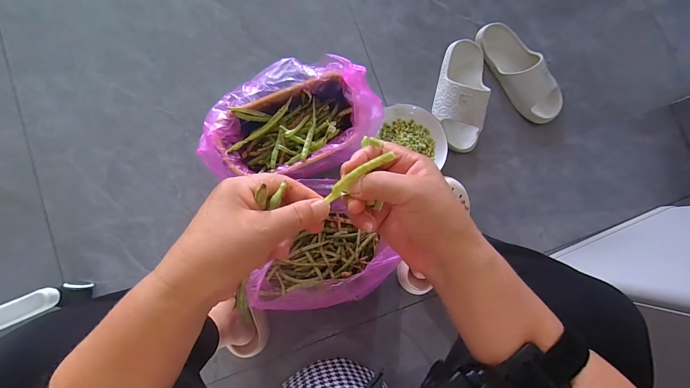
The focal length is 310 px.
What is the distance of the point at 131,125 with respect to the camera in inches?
26.75

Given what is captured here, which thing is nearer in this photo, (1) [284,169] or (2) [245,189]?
(2) [245,189]

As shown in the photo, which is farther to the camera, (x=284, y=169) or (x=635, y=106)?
(x=635, y=106)

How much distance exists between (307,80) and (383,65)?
0.265 m

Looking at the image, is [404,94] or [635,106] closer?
[404,94]

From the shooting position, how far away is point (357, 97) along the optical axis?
53.6 cm

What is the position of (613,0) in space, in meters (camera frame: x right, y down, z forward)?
(0.709, -0.512, 0.827)

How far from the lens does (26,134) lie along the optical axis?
2.178 feet

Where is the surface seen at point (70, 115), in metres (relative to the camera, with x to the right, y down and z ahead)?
(-0.589, -0.168, 0.670)

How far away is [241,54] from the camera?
720 mm

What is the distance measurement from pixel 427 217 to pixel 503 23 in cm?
77.7

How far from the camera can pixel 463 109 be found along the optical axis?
2.268ft

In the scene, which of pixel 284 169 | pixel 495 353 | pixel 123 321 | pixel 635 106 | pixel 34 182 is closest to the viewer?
pixel 123 321

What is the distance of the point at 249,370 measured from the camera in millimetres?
646

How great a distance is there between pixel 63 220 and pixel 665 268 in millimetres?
1123

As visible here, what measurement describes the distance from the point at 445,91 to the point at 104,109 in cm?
75.1

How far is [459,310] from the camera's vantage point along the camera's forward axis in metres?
0.231

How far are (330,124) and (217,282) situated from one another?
405mm

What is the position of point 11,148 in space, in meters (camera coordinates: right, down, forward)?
(-0.696, -0.096, 0.653)

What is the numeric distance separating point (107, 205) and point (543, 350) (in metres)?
0.789

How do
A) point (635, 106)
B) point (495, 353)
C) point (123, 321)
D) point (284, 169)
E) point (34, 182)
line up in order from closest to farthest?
point (123, 321), point (495, 353), point (284, 169), point (34, 182), point (635, 106)

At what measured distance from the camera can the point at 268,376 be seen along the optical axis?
651 mm

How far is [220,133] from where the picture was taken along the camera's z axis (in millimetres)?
518
